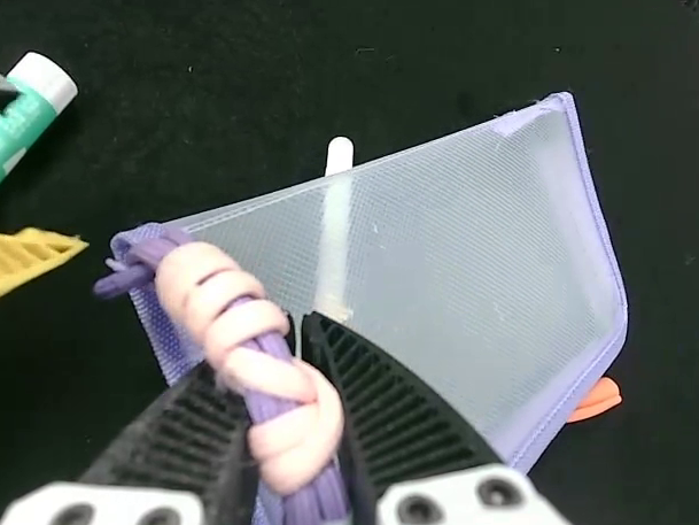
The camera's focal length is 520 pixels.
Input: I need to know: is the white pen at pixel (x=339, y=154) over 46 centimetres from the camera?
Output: No.
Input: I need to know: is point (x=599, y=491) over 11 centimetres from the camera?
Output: Yes.
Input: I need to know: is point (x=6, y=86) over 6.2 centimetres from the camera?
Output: Yes.
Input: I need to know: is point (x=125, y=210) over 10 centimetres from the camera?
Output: Yes.
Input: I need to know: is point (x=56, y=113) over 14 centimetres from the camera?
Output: Yes.
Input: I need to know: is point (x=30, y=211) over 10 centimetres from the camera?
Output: Yes.
